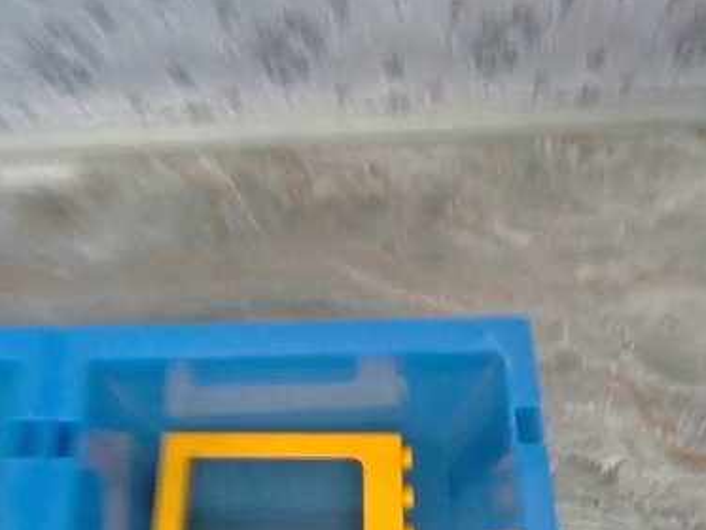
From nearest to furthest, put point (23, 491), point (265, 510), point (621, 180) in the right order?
point (23, 491) < point (265, 510) < point (621, 180)

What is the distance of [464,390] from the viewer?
0.870 feet

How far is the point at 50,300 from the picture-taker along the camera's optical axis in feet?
1.180

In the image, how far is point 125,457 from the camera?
267 mm

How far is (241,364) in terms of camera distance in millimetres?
239

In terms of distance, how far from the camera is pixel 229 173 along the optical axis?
397 mm

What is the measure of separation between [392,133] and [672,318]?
0.583 ft

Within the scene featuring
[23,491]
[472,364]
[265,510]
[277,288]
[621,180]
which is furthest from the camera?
[621,180]

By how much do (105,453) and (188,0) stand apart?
22.0 cm

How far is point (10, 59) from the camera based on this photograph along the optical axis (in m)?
0.379

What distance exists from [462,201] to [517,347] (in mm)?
168

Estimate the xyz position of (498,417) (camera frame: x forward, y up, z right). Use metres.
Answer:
(0.239, -0.050, 0.048)

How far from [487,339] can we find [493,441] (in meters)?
0.037

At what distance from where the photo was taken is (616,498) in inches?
12.81

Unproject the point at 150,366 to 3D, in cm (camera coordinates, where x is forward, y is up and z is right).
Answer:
(23.6, -3.2, -6.5)

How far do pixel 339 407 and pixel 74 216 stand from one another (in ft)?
0.621

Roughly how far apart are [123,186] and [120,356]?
182 millimetres

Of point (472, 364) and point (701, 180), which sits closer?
point (472, 364)

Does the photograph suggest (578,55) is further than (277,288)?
Yes

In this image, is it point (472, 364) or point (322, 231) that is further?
point (322, 231)

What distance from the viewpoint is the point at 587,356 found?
0.356m

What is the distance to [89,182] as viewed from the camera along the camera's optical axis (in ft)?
1.285

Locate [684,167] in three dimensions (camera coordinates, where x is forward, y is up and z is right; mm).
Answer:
(407, 54, 183)
